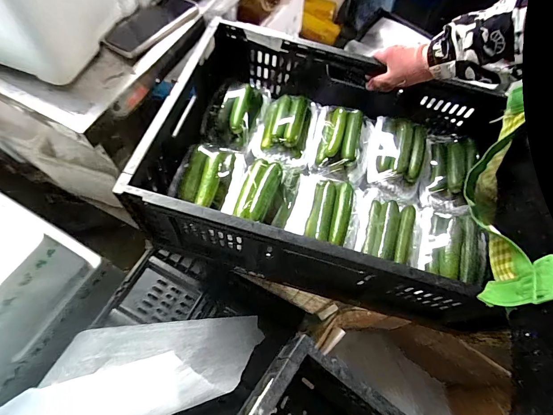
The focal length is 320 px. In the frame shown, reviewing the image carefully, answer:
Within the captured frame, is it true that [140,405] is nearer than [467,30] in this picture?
No

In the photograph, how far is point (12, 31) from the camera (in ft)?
1.373

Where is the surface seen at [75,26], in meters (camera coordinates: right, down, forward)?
(-0.305, -0.274, 0.485)

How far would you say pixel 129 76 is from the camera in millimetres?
505

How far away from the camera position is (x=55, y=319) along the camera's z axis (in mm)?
798

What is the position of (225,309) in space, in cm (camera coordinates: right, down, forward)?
(-11.4, 22.9, 71.6)

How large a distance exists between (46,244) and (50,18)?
0.431 metres

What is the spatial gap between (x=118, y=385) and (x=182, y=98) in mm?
554

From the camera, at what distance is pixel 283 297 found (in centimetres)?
72.7

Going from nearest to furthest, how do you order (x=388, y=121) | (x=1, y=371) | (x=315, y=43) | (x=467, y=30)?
(x=467, y=30)
(x=315, y=43)
(x=388, y=121)
(x=1, y=371)

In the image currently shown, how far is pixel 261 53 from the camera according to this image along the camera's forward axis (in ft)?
2.039

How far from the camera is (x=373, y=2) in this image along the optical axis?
152.0 centimetres

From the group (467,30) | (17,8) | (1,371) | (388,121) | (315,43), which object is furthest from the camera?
(1,371)

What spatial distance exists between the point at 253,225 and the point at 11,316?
59.4cm

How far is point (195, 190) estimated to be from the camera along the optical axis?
21.28 inches

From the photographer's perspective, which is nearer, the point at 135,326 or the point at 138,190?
the point at 138,190

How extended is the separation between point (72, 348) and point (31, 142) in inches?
22.37

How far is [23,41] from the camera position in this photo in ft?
1.420

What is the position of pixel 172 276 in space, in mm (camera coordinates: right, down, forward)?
(-243, 162, 748)

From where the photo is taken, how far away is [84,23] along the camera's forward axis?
49.7 cm

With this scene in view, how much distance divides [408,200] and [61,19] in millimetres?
635

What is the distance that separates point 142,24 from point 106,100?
199 mm

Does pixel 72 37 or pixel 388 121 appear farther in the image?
pixel 388 121
